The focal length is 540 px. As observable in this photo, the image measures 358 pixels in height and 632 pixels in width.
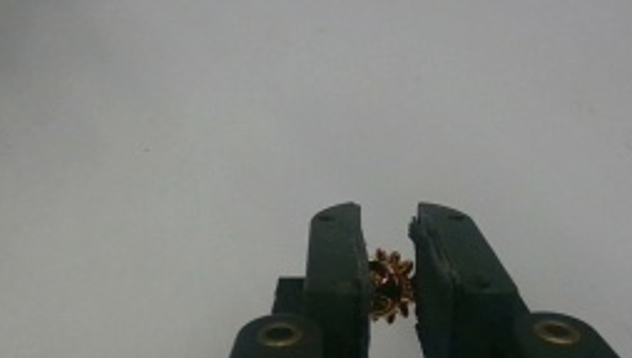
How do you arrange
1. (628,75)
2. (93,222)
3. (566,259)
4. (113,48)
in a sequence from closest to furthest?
(566,259), (93,222), (628,75), (113,48)

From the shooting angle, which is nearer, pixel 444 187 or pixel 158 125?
pixel 444 187

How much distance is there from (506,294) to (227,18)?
193 millimetres

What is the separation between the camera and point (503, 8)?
0.223 meters

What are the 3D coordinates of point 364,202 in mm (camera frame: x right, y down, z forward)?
(15, 8, 168)

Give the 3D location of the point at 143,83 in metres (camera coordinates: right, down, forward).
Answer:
(-0.065, -0.036, 0.210)

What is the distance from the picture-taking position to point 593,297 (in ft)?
0.468

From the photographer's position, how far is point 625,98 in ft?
0.614

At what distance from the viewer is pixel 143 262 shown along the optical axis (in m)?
0.161

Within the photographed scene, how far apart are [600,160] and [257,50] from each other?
131 millimetres

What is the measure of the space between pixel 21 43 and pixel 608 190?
9.04 inches

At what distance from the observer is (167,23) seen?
23.2 cm

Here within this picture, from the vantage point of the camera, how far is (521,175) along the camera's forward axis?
6.69 inches

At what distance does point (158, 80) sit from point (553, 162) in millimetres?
145

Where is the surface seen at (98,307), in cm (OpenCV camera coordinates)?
(-6.1, 3.6, 15.2)

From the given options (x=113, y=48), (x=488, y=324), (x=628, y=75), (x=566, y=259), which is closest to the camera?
(x=488, y=324)

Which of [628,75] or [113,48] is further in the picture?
[113,48]

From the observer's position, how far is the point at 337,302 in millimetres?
71

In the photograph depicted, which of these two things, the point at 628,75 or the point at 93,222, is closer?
the point at 93,222

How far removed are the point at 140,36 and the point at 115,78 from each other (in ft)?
0.083

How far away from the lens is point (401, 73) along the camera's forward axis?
203 millimetres

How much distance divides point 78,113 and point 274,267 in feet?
0.329

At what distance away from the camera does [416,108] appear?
0.192 metres
